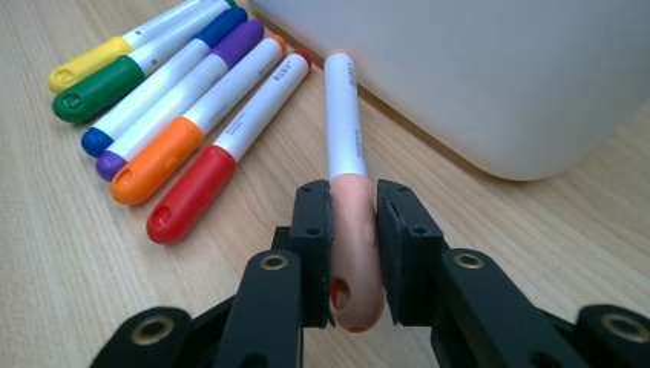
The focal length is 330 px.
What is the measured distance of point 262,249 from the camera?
142 mm

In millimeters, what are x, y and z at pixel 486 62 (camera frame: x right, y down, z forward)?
(62, -47, 127)

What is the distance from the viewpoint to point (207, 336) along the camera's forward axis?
0.06 meters

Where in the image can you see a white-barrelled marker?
(344, 115)

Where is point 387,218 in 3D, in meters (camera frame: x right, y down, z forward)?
(0.016, 0.009, 0.087)

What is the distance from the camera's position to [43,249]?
13.5 centimetres

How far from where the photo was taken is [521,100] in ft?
0.41

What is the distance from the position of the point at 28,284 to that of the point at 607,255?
24.2 cm

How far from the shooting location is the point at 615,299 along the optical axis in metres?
0.14

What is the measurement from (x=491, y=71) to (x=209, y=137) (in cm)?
13.4

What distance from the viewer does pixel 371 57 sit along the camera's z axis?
0.17 metres

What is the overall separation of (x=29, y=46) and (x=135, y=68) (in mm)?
88

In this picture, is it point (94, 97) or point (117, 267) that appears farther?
point (94, 97)

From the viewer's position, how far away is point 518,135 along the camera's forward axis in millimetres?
137

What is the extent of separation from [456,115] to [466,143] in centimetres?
1.5

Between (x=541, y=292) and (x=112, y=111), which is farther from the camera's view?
(x=112, y=111)

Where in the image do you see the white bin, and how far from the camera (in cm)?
(489,69), 12.8 cm

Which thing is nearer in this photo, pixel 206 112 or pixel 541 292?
pixel 541 292

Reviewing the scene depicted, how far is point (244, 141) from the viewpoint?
15.8 cm
